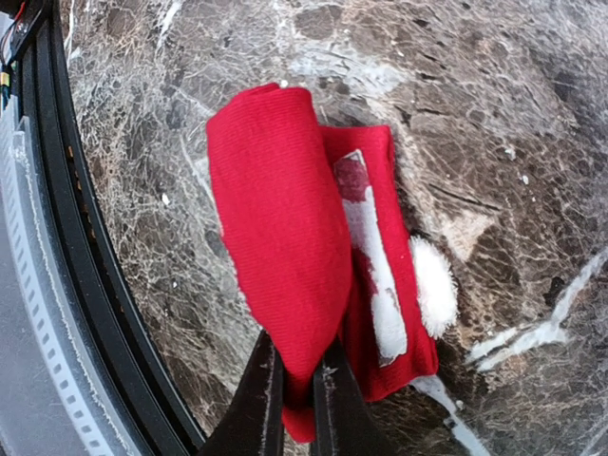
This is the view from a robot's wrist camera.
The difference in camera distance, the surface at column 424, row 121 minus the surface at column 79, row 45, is -73 mm.
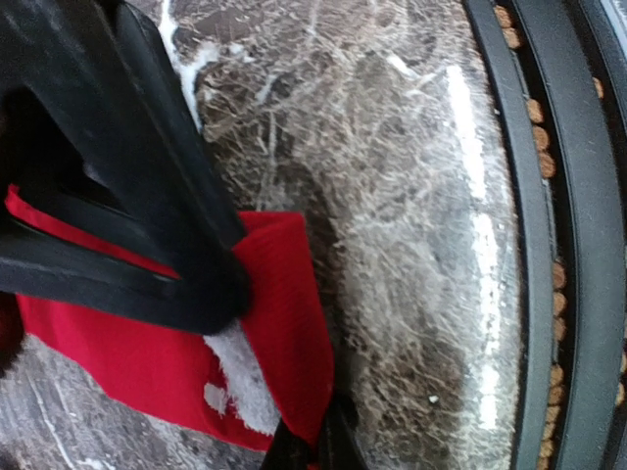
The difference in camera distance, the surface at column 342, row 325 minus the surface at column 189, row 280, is 31 mm.
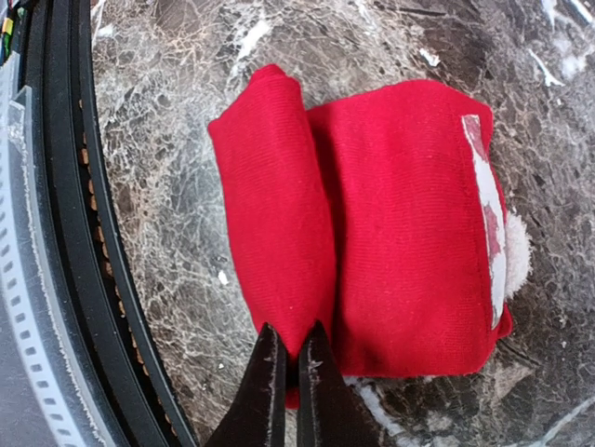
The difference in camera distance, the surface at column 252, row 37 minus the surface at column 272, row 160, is 33 mm.
